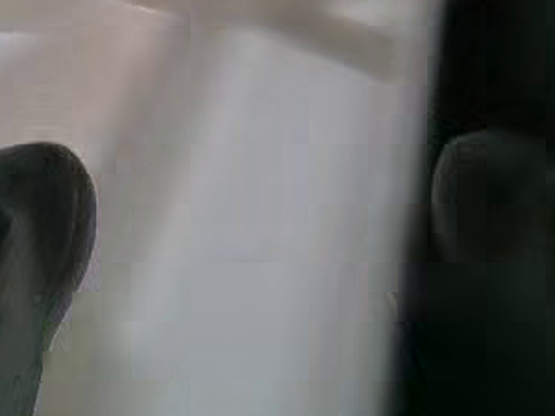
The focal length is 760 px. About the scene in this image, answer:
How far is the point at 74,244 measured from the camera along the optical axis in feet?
0.312

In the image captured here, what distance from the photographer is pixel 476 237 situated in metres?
0.096

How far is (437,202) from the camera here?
0.106 metres

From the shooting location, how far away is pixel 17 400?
75 mm

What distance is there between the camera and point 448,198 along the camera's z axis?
0.337 ft

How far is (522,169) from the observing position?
0.290 feet

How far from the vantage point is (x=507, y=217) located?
88mm

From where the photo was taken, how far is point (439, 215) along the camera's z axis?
10.5 centimetres

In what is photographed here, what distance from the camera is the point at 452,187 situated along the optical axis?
10.2 cm
